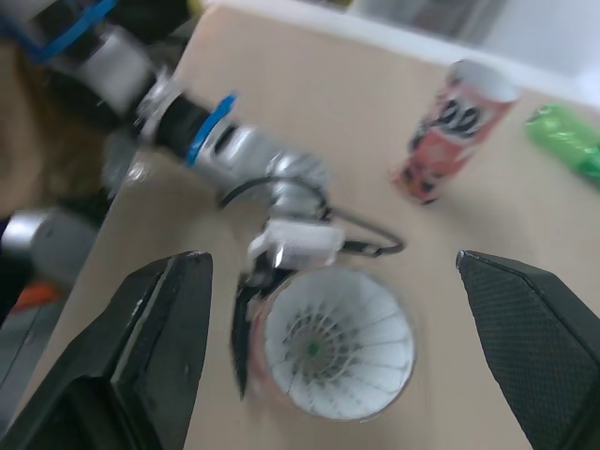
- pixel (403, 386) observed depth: 0.194 metres
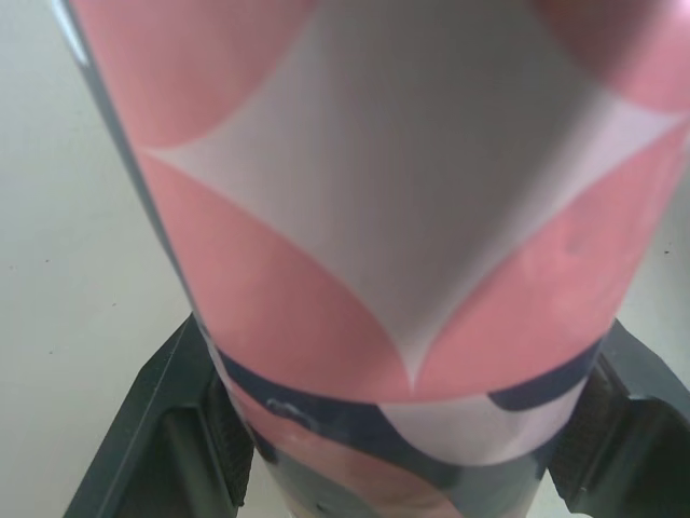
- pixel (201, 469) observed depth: 0.064 metres
